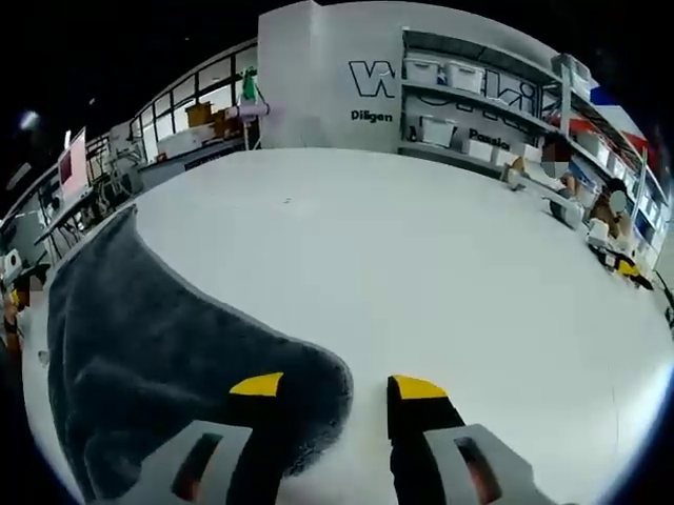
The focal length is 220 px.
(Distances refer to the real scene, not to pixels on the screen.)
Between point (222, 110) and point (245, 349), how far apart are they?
2.875 meters

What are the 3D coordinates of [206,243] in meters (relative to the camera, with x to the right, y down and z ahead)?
(-0.171, -0.037, 0.253)

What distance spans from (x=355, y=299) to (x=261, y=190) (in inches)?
12.80

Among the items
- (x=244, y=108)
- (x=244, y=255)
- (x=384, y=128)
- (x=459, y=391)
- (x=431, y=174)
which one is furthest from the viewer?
(x=384, y=128)

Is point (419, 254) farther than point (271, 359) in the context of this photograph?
Yes

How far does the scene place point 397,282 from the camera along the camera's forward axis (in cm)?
19.9

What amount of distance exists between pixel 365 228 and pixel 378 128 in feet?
7.657

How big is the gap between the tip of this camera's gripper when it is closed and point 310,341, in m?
0.040

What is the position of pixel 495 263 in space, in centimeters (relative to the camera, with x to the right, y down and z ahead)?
(19.2, -1.0, 22.4)

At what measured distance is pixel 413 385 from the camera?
0.302ft

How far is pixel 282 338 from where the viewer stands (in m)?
0.147

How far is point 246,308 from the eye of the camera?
0.567 feet

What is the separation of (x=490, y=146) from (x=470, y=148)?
0.195m

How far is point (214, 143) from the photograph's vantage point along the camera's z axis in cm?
180.3

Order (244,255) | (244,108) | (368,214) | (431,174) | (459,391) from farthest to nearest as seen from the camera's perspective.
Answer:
1. (244,108)
2. (431,174)
3. (368,214)
4. (244,255)
5. (459,391)

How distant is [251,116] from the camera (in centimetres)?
172.0

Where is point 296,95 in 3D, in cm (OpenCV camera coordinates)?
(-46.1, -195.3, 184.8)

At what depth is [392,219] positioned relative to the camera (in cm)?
29.7

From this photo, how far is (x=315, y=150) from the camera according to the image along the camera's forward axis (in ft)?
2.521

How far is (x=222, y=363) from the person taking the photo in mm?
123

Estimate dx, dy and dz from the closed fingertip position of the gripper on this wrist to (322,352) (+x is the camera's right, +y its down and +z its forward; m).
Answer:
(-0.021, -0.002, 0.012)

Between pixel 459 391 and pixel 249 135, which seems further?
pixel 249 135

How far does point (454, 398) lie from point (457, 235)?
0.224 meters

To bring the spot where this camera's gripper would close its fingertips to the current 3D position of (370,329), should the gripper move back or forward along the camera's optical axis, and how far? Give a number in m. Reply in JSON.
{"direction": "forward", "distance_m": 0.032}

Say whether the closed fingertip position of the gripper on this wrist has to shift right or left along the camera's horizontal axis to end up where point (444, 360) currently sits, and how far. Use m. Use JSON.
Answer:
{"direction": "right", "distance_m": 0.064}

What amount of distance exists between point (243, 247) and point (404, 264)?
0.181m
